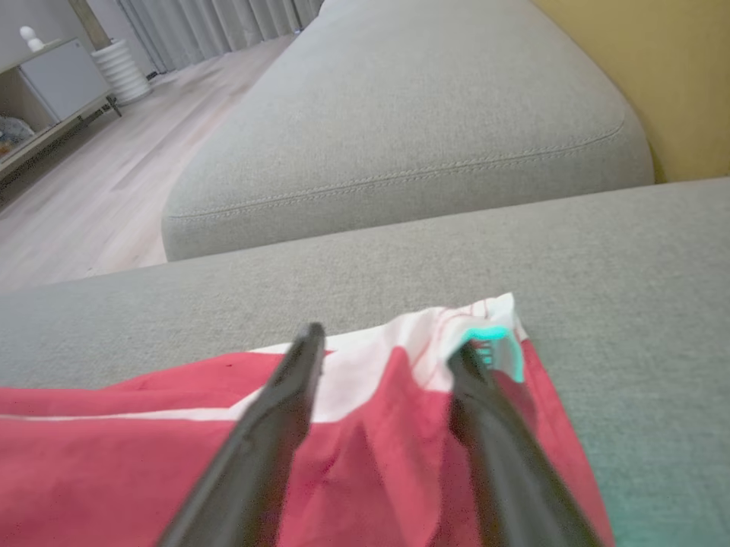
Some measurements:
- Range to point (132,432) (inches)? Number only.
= 5.2
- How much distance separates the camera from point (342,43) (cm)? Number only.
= 67.2
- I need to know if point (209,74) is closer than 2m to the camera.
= Nope.
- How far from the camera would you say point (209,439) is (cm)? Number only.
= 13.0
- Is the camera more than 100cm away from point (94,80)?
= Yep.
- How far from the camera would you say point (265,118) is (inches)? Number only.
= 19.9
